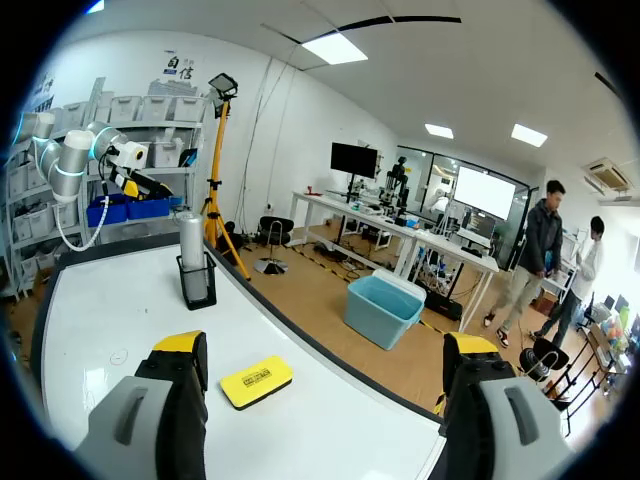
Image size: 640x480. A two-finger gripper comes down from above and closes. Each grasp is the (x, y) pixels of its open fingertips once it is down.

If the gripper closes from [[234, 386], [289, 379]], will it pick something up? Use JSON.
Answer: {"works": false, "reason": "too_narrow"}

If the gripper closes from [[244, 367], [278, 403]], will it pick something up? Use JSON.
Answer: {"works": true}

